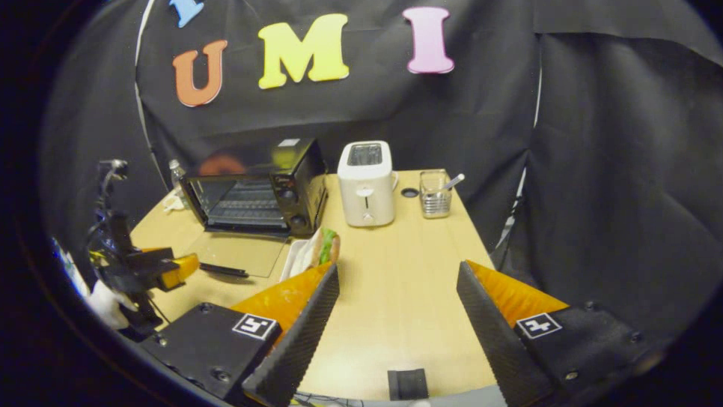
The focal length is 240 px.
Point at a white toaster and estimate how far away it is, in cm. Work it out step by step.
Pixel: (365, 169)
Edges: (339, 188), (396, 179)
Size in the image = sqrt((396 - 339)^2 + (188 - 179)^2) = 58 px
Real size ≈ 13.3 cm
Depth = focal length * real size / size in the image = 240 * 13.3 / 58 = 55.0 cm
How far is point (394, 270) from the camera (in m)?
0.454
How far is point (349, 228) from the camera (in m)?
0.581
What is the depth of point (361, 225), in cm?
58.1
